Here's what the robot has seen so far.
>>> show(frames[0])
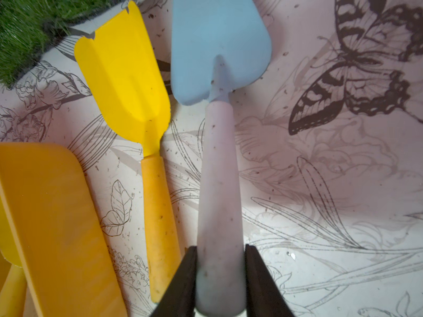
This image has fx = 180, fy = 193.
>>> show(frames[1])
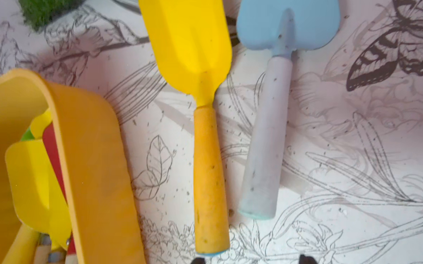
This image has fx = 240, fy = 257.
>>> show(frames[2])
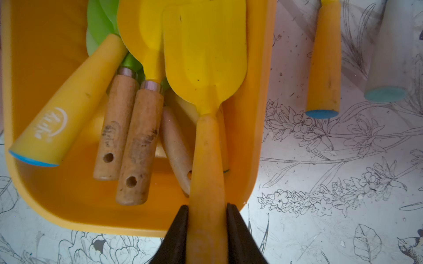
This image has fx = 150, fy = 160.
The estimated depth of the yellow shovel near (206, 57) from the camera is 4 in.
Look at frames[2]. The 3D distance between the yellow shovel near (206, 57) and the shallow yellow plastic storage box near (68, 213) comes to 6 in.
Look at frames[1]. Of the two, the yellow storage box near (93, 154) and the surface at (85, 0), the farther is the surface at (85, 0).
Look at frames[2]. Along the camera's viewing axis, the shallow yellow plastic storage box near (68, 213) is 4 in out.
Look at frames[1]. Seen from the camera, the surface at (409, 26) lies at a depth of 5 in.
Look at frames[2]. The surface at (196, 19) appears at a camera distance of 4 in.
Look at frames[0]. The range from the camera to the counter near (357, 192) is 4 in.
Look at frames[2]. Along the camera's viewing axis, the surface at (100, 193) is 5 in out.
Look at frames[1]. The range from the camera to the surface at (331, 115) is 6 in.
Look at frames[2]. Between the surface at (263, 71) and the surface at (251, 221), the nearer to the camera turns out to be the surface at (263, 71).
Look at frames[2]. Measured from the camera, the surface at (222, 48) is 4 in away.
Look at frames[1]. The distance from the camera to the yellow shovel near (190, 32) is 8 in.
